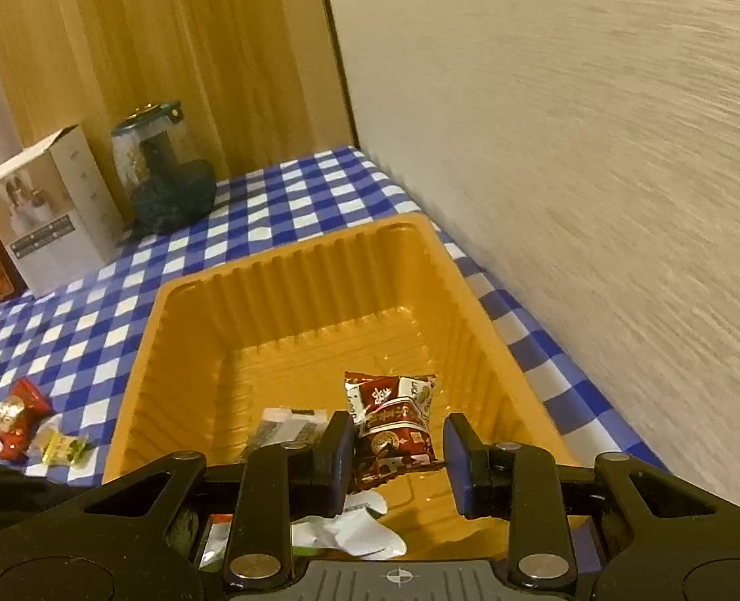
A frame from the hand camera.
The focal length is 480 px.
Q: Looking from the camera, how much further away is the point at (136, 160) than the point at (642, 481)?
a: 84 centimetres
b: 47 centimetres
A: b
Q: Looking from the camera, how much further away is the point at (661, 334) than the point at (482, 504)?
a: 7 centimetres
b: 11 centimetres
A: b
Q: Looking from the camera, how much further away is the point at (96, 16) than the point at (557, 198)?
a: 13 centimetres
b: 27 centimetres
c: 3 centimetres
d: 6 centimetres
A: b
